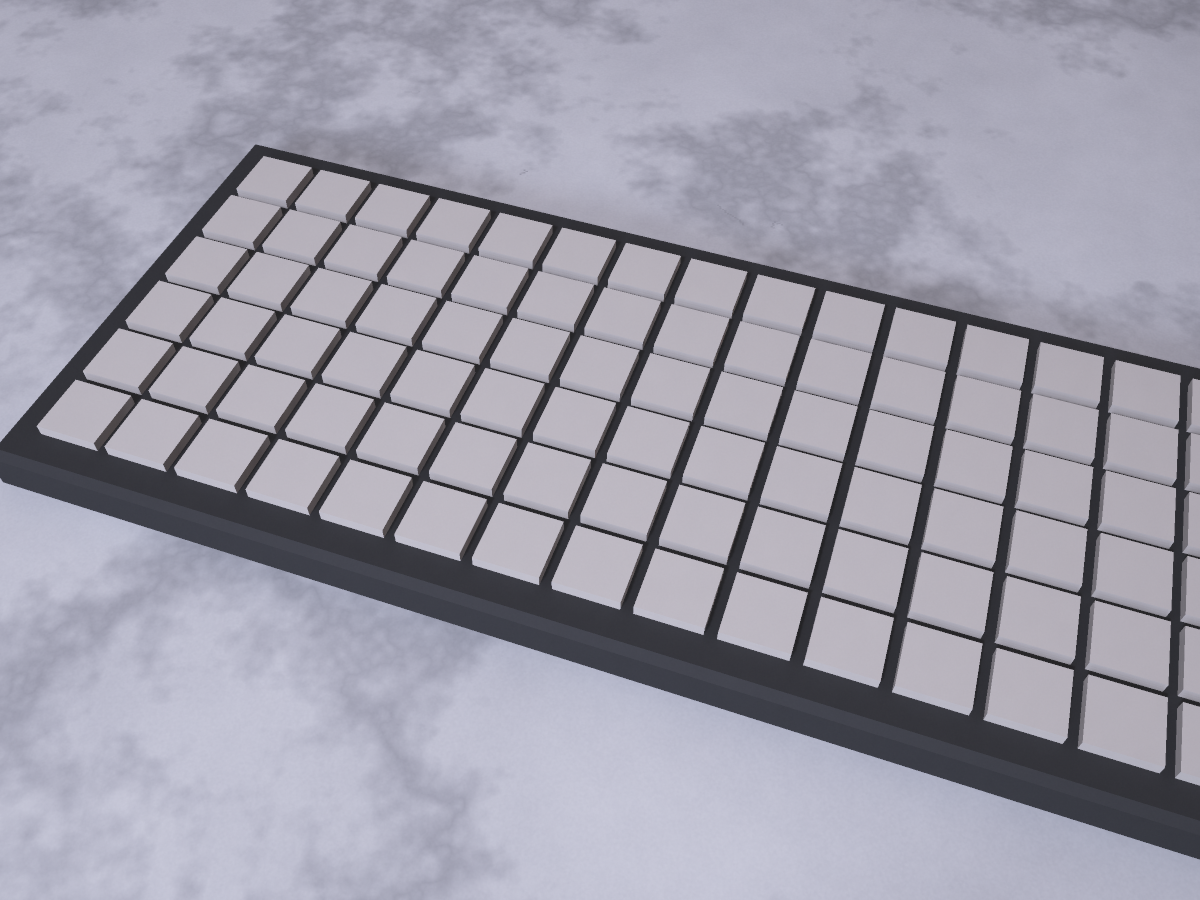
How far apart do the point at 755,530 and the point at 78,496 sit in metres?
0.16

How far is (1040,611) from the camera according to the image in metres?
0.25

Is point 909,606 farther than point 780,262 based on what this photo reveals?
No

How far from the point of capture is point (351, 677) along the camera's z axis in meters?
0.26

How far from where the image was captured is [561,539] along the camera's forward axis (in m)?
0.27

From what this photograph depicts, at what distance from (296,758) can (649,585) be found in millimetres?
84

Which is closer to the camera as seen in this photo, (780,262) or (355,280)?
(355,280)

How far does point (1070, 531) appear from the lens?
0.868 ft

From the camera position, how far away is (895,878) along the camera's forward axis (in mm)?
232

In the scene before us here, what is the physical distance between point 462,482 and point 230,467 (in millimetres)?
55

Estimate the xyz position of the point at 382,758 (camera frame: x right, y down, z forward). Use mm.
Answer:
(-46, 66, 247)

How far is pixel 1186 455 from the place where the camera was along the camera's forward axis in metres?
0.28

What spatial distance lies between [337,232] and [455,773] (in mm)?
160

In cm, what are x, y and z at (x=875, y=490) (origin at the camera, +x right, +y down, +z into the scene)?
(6.5, 1.0, 27.1)

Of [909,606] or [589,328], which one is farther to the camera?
[589,328]

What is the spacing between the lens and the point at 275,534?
265 millimetres

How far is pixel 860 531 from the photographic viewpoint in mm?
267
